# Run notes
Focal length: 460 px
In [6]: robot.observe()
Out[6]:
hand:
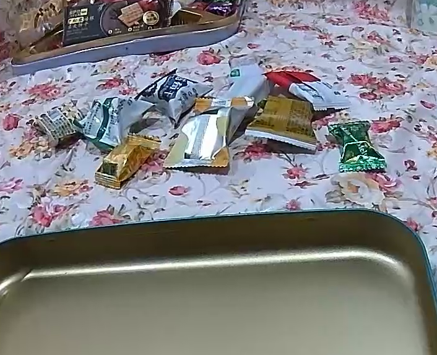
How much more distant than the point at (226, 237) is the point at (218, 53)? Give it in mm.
232 mm
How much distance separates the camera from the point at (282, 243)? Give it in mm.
283 mm
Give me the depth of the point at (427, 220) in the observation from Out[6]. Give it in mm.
279 mm
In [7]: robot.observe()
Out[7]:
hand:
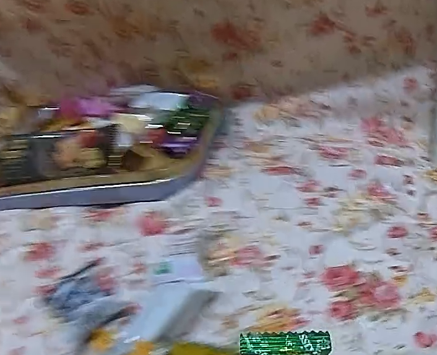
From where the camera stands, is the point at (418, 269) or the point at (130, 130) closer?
the point at (418, 269)
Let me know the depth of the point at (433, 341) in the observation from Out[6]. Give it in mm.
204 mm
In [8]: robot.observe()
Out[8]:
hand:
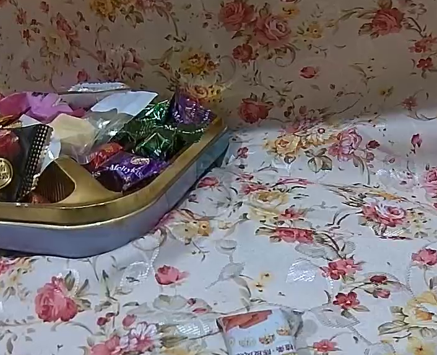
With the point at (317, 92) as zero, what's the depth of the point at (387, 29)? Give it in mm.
-56 mm
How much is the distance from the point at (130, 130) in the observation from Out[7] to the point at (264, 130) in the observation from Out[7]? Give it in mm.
156 mm
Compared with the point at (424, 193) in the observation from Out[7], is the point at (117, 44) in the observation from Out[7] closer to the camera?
no
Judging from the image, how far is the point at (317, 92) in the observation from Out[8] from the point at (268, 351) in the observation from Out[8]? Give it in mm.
261 mm
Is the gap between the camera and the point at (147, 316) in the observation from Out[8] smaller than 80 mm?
no
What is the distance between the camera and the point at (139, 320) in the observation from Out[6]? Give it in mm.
271 mm
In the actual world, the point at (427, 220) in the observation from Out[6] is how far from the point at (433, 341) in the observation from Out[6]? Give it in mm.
97 mm
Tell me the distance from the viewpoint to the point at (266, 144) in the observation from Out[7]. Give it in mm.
493 mm
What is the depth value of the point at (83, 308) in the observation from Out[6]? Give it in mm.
287 mm
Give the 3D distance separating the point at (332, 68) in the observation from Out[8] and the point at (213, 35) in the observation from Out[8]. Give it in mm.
97 mm
